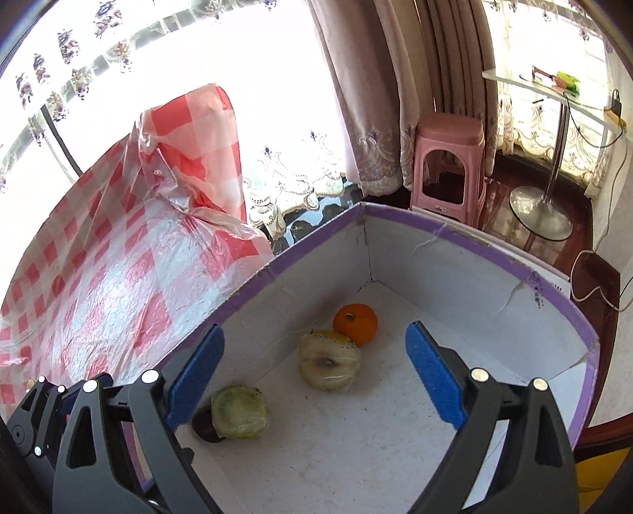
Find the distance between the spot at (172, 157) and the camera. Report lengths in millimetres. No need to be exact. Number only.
273

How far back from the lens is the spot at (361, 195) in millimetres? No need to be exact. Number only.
1191

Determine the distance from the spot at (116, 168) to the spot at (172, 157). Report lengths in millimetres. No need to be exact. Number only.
352

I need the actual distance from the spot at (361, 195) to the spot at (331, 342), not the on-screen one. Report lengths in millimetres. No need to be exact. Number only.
1082

